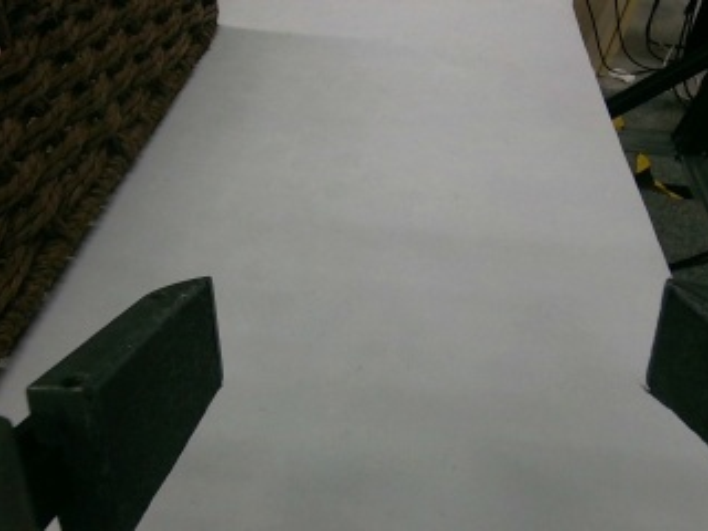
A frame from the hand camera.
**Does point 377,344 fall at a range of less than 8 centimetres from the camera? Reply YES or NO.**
NO

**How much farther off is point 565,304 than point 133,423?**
By about 9.8 centimetres.

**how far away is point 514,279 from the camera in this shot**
17.4 centimetres from the camera.

